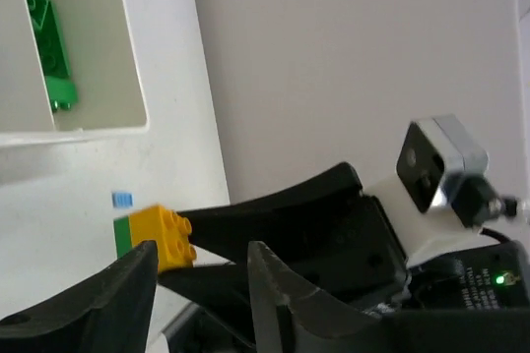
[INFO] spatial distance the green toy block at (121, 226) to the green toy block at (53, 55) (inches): 8.1
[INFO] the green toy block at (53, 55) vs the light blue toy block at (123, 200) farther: light blue toy block
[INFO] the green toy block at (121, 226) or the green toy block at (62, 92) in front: green toy block at (121, 226)
